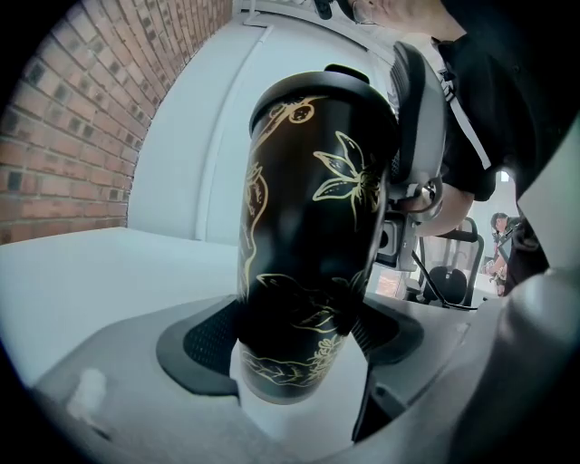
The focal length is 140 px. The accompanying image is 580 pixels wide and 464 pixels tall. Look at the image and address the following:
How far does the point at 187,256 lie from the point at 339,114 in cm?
45.3

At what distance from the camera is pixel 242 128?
0.504m

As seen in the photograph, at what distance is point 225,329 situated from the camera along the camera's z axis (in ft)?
0.260

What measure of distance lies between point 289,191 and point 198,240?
56.9 cm

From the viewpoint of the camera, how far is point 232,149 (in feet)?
1.658

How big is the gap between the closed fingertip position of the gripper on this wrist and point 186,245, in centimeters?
46.8

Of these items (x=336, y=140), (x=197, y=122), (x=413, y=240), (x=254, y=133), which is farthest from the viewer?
(x=197, y=122)

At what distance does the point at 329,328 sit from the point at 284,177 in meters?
0.089

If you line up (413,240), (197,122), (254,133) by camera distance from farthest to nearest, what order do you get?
1. (197,122)
2. (413,240)
3. (254,133)

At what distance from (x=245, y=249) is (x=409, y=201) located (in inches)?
5.15

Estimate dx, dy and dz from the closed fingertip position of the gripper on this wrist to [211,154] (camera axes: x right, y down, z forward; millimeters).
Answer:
(-342, -357, 366)

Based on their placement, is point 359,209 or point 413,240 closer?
point 359,209

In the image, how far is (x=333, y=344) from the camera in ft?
0.249

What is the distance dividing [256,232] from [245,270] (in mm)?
26

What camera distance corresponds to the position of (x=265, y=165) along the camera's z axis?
0.215 feet

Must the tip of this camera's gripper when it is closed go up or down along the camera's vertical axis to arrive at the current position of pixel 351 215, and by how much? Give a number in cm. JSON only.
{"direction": "up", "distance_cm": 6.0}

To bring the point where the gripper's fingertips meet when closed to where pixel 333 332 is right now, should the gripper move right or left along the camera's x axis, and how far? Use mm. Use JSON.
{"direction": "right", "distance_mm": 18}

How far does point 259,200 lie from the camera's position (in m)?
0.068

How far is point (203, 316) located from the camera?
0.206 ft

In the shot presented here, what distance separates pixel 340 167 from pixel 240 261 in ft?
0.255

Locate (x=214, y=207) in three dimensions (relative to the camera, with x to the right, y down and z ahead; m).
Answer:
(-0.320, -0.082, 0.510)

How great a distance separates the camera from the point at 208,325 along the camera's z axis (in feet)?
0.206

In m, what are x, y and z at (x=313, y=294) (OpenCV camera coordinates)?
(0.010, 0.034, 0.065)

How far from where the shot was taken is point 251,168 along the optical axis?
74 millimetres

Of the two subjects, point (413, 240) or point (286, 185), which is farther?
point (413, 240)

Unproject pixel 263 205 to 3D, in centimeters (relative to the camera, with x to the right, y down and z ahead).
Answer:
(-1.5, -1.2, 6.7)
